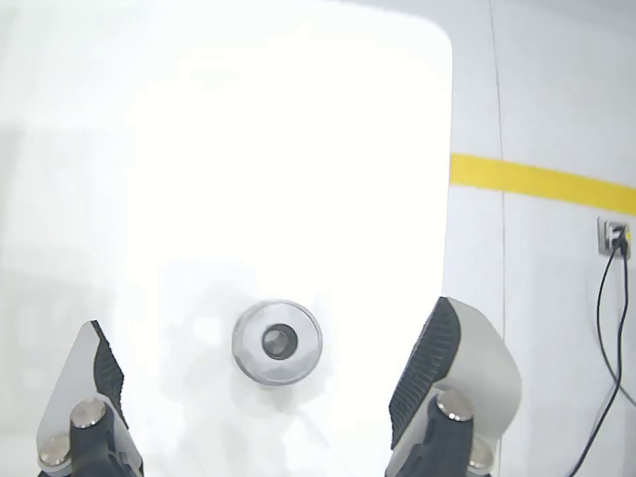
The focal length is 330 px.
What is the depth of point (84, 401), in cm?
8.3
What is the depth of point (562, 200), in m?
0.87
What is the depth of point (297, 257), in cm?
24.7
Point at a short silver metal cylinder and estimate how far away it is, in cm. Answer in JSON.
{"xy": [278, 336], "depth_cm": 18.7}
